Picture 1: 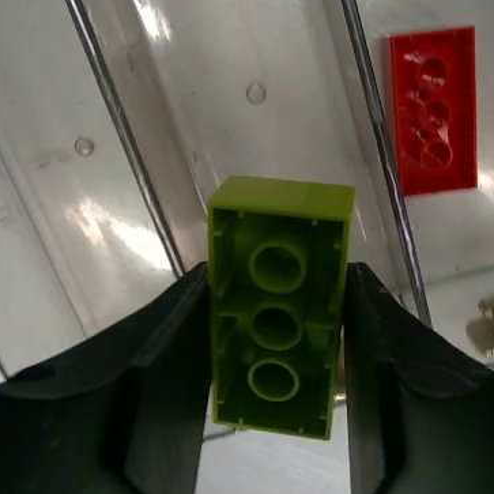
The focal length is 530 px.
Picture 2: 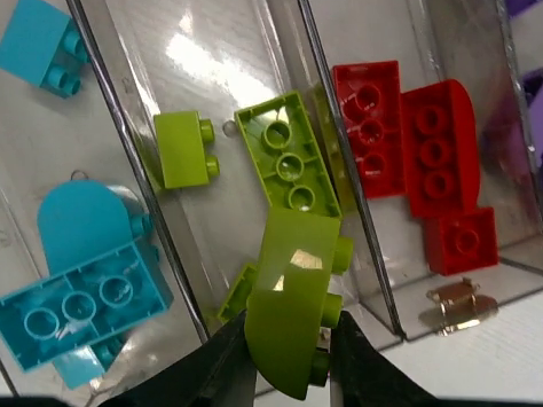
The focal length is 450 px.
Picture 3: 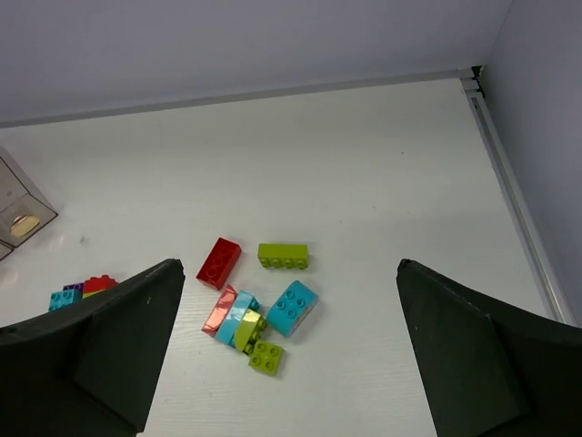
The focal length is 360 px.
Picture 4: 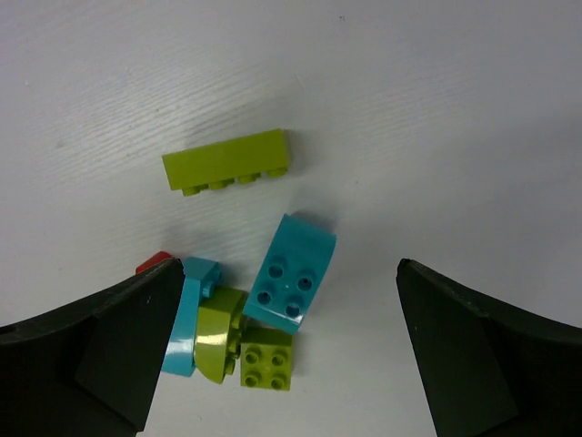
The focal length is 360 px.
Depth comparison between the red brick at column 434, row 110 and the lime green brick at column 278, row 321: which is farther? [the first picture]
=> The red brick.
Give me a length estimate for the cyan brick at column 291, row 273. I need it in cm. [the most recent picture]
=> 5.8cm.
